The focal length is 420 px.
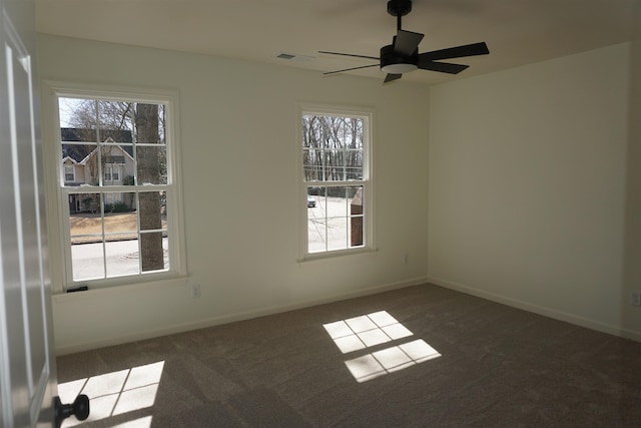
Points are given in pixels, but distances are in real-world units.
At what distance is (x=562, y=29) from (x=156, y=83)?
3.39m

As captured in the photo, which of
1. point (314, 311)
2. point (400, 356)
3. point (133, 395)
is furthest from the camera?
point (314, 311)

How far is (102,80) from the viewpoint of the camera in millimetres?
3549

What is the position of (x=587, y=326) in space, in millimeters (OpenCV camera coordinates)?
(2555, 1074, 4051)

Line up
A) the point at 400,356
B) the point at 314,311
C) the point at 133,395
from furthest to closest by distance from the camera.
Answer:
the point at 314,311 → the point at 400,356 → the point at 133,395

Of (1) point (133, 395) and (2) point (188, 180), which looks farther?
(2) point (188, 180)

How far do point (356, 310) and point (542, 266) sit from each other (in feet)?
6.56

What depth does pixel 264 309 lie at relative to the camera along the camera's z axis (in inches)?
175

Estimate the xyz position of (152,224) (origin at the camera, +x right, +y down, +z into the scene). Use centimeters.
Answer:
(-155, 9, 391)

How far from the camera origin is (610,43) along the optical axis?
3668 mm

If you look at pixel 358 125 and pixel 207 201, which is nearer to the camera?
pixel 207 201

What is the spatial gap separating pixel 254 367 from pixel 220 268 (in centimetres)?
120

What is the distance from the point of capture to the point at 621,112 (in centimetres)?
372

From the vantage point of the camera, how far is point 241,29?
327cm

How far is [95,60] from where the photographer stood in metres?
3.51

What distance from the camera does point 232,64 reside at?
161 inches

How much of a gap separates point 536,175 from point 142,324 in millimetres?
4144

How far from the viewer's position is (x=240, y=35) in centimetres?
341

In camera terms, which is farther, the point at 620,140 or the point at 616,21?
the point at 620,140

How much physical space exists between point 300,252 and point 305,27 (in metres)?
2.33

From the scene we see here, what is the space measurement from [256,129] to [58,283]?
222 cm

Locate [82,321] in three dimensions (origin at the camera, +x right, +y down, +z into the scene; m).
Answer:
(-2.01, 0.91, 3.58)

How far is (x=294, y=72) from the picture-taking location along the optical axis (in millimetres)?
4449
